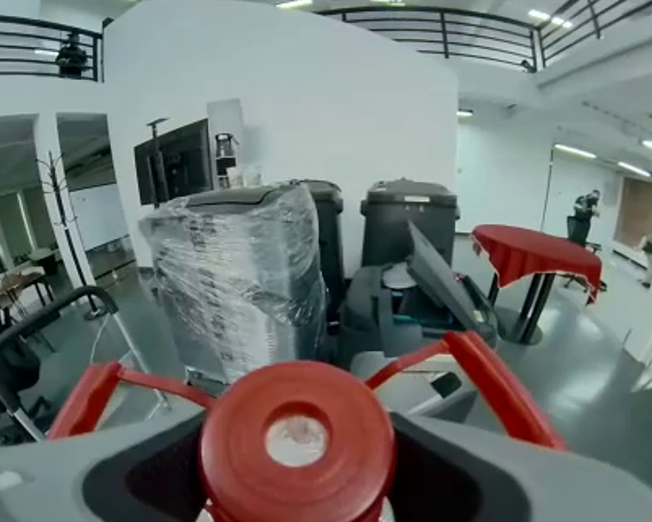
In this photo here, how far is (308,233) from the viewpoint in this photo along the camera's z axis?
0.947 meters

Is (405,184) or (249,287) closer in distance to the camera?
(249,287)

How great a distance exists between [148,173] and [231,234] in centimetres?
212.4

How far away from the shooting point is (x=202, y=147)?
194.0cm

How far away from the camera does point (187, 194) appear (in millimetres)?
2107

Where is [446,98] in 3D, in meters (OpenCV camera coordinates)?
(1.000, -1.352, 1.804)

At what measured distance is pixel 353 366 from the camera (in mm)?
824

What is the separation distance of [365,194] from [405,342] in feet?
5.553

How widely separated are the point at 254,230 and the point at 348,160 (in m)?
1.604

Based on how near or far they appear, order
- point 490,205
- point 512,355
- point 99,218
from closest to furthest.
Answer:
point 512,355 → point 99,218 → point 490,205

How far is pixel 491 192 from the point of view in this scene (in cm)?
436.2

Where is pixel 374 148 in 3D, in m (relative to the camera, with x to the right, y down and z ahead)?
(0.420, -0.955, 2.035)

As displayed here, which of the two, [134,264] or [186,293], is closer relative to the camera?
[186,293]

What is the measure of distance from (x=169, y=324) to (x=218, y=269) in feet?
1.439

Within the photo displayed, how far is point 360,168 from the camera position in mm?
2111

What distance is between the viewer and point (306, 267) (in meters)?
0.934

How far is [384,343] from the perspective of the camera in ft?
2.382

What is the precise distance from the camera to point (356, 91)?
1907 mm

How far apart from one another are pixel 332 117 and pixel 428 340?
198.6 cm

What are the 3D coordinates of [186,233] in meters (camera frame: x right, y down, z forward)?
(-0.485, -0.108, 0.782)

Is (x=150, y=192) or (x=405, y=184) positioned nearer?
(x=405, y=184)

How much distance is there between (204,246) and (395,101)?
1953mm

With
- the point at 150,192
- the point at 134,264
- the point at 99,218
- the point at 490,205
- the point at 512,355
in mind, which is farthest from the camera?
the point at 490,205
